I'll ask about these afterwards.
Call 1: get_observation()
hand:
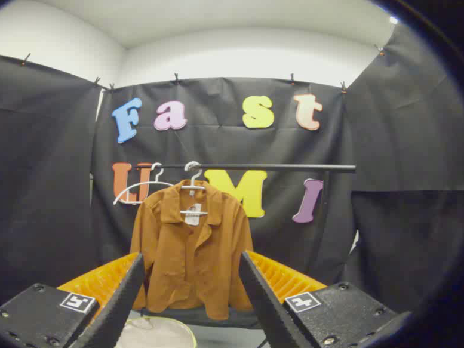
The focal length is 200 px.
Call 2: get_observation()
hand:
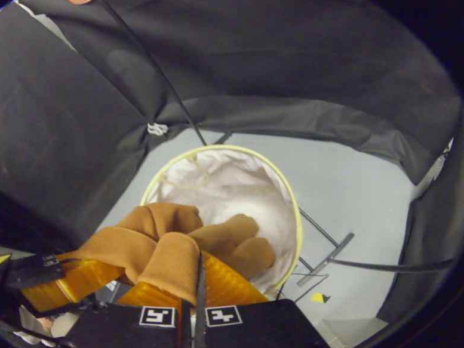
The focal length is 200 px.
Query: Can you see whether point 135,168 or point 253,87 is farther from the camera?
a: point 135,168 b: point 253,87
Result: a
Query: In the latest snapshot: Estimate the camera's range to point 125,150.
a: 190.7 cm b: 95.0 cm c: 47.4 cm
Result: b
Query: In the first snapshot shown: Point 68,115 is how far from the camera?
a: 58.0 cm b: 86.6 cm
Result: b
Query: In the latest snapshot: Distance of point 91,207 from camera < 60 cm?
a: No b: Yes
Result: a
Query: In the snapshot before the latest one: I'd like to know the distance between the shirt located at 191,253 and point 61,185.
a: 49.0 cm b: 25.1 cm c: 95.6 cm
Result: c
